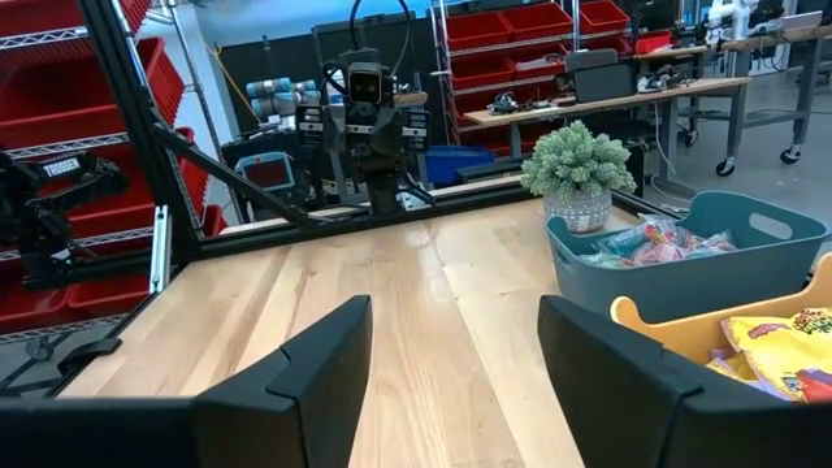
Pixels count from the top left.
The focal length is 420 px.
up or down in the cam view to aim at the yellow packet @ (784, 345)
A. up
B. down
B. down
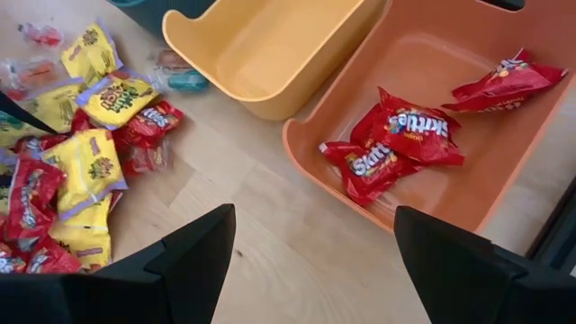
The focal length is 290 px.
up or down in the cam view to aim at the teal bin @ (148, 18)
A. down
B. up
B. up
